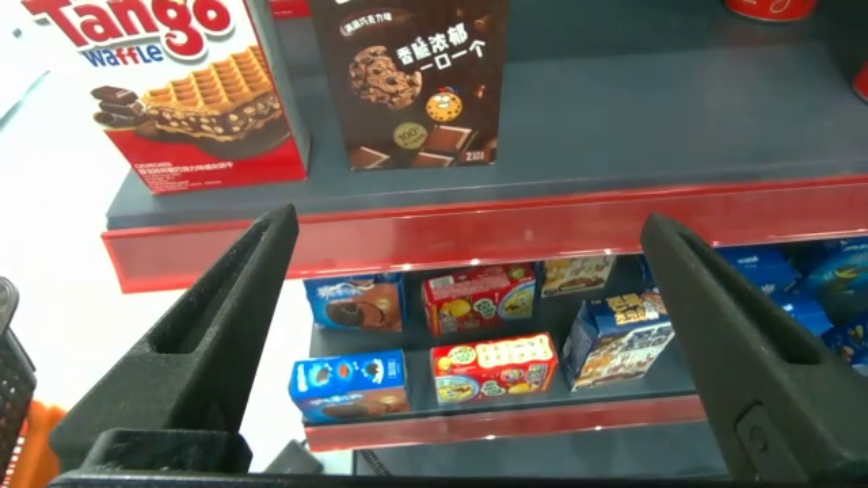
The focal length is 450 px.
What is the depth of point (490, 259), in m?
0.25
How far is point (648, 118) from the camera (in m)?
0.27
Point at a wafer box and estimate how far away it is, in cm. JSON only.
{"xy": [194, 114], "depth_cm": 21.0}
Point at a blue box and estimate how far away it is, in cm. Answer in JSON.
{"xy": [345, 387], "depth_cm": 47.1}
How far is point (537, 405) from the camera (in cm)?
51.9
